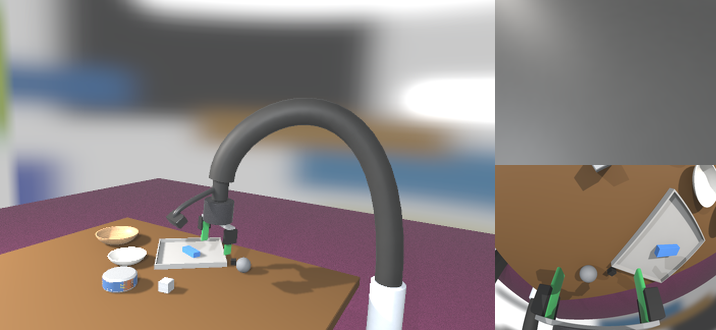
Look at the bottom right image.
Now find how far the cube at (611, 271) is from the bowl at (699, 187). Answer: 29.5 centimeters
Camera distance of the block at (666, 250)? Answer: 20.4 centimeters
What's the camera depth reading for the tray at (661, 232)? Answer: 19.4 centimeters
